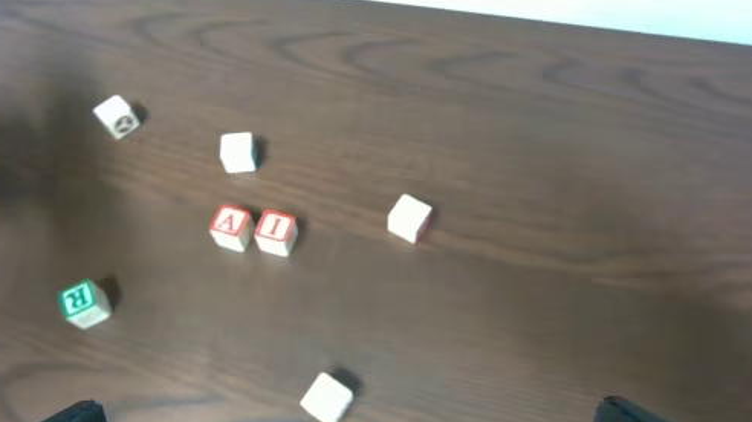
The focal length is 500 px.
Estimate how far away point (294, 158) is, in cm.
54.1
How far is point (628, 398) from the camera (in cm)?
41.3
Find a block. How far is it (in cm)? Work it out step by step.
Pixel: (233, 219)
Edge pixels: (213, 221), (251, 234)
Size in pixels = √((251 - 213)² + (234 - 221)²) = 40 px
Real size ≈ 3.8 cm
Depth = focal length · real size / size in pixels = 500 · 3.8 / 40 = 47.5 cm
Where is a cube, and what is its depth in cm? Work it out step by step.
Pixel: (277, 231)
Edge pixels: (271, 253), (281, 213)
Size in pixels = √((281 - 271)² + (253 - 213)²) = 41 px
Real size ≈ 4.0 cm
Depth = focal length · real size / size in pixels = 500 · 4.0 / 41 = 48.8 cm
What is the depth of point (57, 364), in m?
0.452
